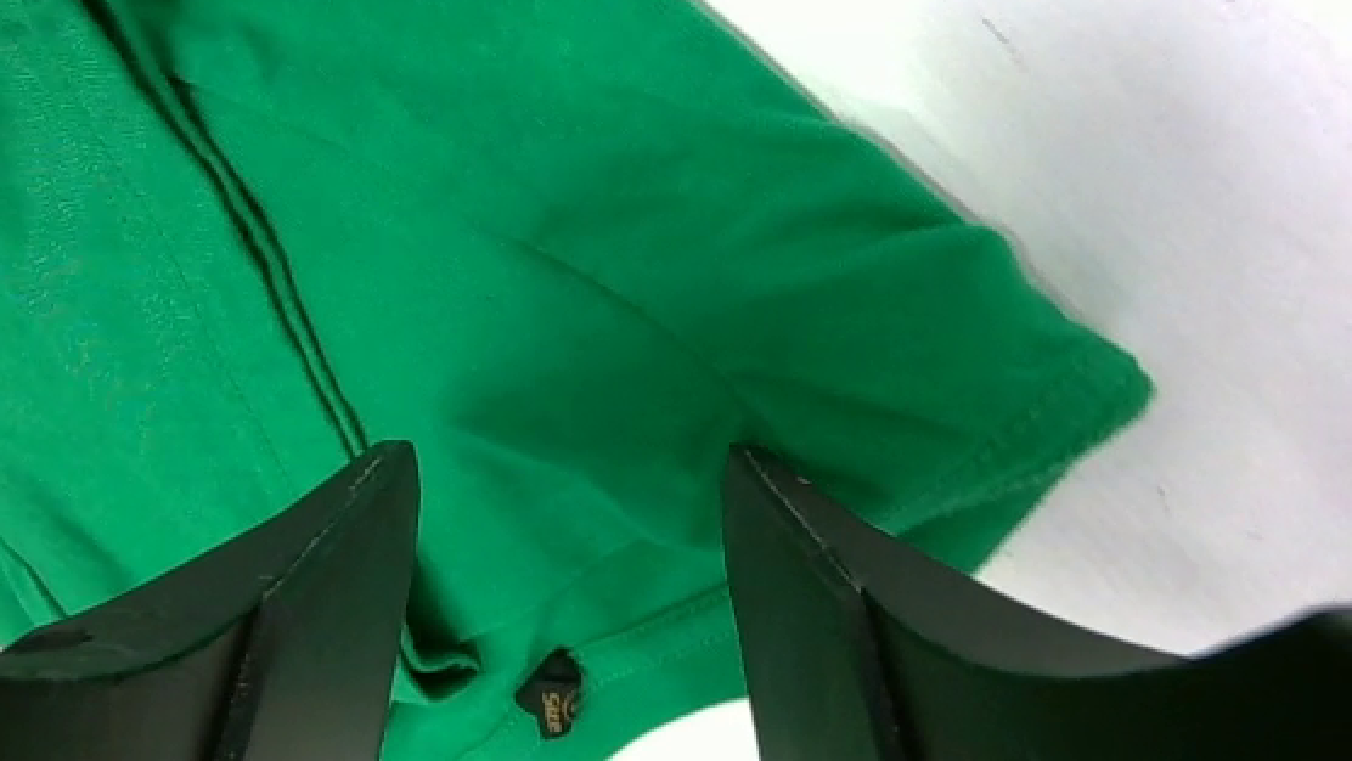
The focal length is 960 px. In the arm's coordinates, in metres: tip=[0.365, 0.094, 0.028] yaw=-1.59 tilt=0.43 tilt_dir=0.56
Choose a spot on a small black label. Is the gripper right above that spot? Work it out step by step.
Small black label: pixel (553, 694)
Spot straight below the gripper: (589, 407)
Error right in the picture ≈ -0.009 m
Error up in the picture ≈ -0.075 m
Picture right, in the arm's axes = (cos(yaw), sin(yaw)) = (cos(-1.59), sin(-1.59)) = (-0.019, -1.000)
Picture up, in the arm's axes = (-sin(yaw), cos(yaw)) = (1.000, -0.019)
Move = error right * picture right + error up * picture up = -0.009 * (-0.019, -1.000) + (-0.075) * (1.000, -0.019) = (-0.075, 0.010) m
Goal = tip + move = (0.365, 0.094) + (-0.075, 0.010) = (0.290, 0.104) m
Length of the move = sqrt((-0.075)^2 + 0.010^2) = 0.076 m
Lined up (within 0.02 m)? 0.076 >= 0.02, so no
